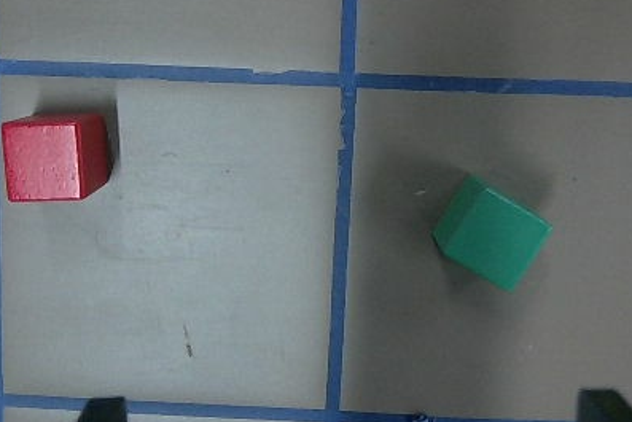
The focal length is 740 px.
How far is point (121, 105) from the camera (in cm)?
49.2
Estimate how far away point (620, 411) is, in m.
0.132
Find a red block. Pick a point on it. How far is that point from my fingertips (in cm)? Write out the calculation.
Where the fingertips would meet: at (346, 408), depth ≈ 16.0 cm
Red block: at (56, 156), depth ≈ 44.5 cm
Ahead = object depth - fingertip depth = 44.5 - 16.0 = 28.5 cm
Right of the fingertips ≈ -15.4 cm
Down from the fingertips ≈ -4.8 cm
Distance = √(ahead² + right² + down²) = √(28.5² + (-15.4)² + (-4.8)²) = 32.7 cm
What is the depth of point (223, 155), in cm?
49.5
